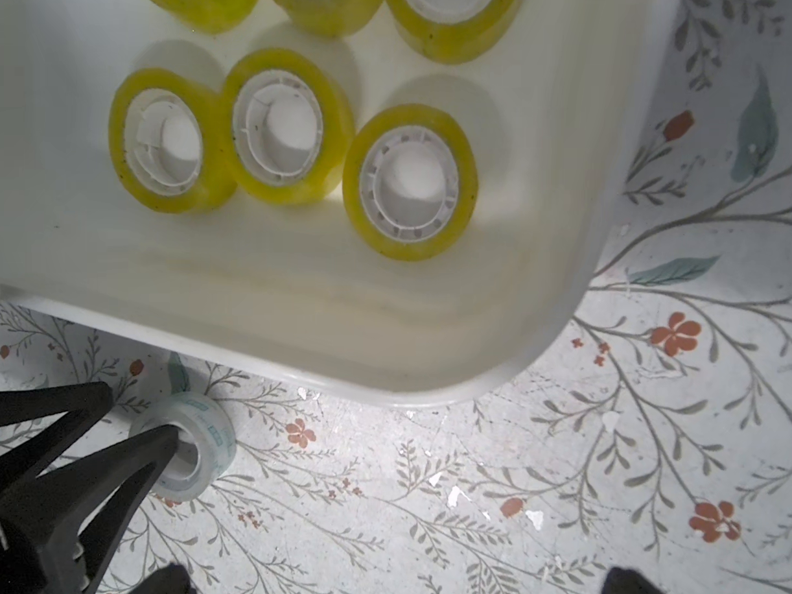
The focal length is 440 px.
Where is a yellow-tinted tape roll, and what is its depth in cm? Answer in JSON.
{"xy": [412, 211], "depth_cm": 17.1}
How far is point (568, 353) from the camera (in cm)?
17.5
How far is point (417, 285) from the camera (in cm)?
17.8
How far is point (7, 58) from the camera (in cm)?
19.0
